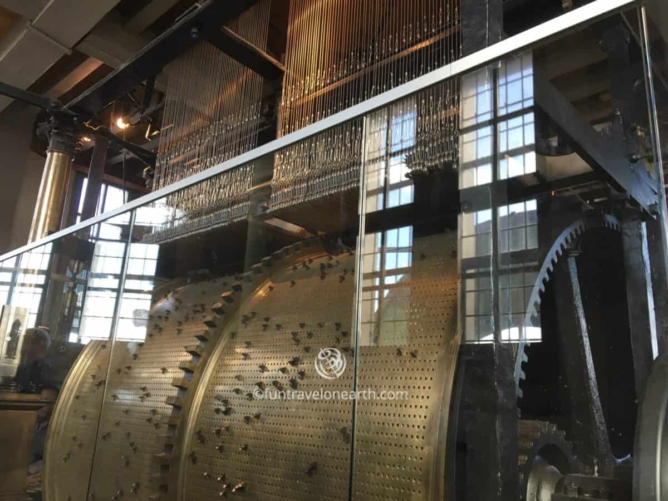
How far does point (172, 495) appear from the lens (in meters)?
2.59

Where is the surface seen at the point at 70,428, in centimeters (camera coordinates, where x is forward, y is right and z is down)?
(335, -157, 107)

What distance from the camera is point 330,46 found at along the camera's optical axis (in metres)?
2.95

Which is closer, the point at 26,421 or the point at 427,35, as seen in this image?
the point at 427,35

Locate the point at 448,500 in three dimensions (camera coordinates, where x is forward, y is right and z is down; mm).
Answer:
(1598, 326, 714)

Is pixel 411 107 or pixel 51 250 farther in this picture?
pixel 51 250

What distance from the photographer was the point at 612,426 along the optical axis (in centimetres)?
161

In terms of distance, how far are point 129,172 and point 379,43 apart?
16.9 ft

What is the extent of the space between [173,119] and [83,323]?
4.92ft

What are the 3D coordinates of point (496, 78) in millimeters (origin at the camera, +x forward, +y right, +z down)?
(1549, 451, -477)

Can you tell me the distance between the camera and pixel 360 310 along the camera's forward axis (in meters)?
1.82

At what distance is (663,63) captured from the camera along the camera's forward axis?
133cm

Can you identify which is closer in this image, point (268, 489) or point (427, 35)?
point (268, 489)

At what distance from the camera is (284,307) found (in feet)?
7.91

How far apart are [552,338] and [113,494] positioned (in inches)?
90.4

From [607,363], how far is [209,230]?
2.16 metres

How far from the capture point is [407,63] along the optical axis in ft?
8.53

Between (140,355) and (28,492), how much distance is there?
1257 mm

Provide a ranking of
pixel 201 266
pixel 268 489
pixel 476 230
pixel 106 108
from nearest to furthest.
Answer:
pixel 476 230
pixel 268 489
pixel 201 266
pixel 106 108

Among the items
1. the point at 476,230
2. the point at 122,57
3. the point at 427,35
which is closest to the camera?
the point at 476,230

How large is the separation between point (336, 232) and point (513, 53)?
0.96 metres

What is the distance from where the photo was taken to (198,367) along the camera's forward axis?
2.75m

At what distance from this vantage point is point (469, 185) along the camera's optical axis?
1.62 metres
